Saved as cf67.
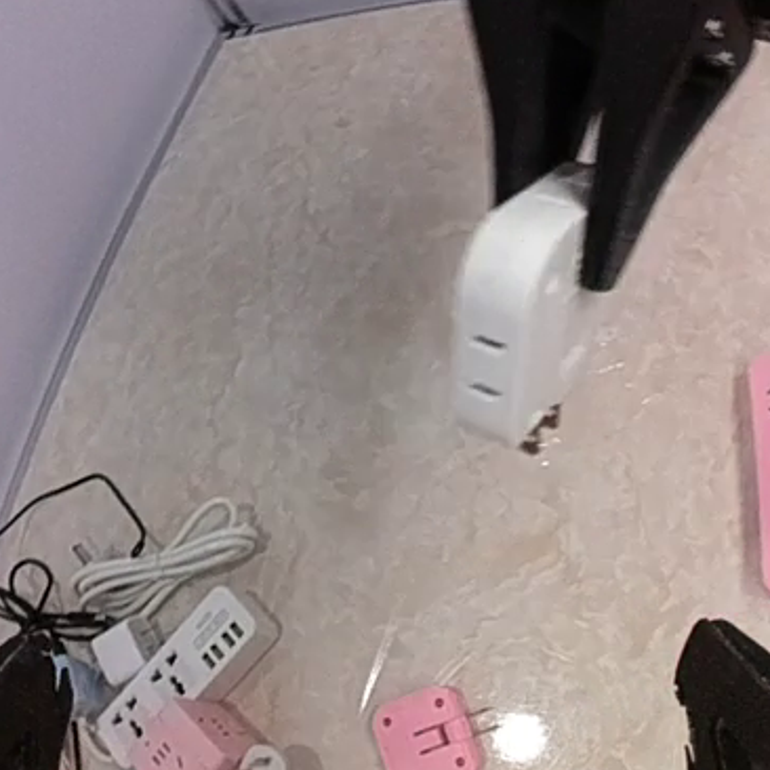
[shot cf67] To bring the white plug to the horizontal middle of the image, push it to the left.
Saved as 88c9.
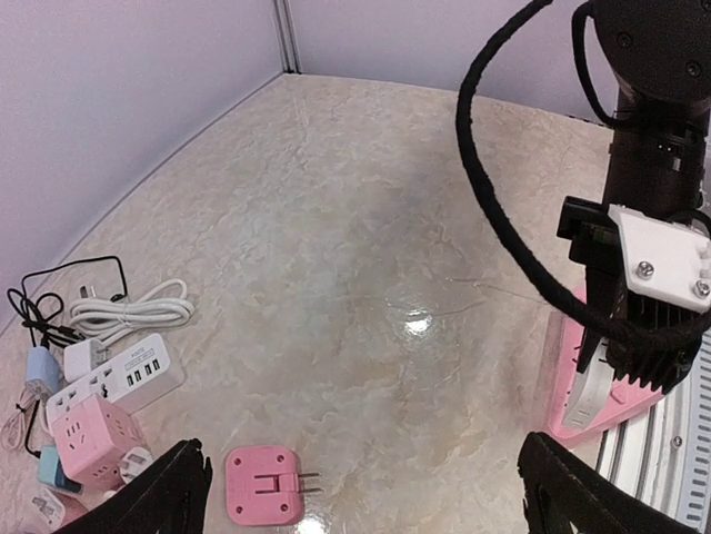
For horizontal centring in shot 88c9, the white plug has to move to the right.
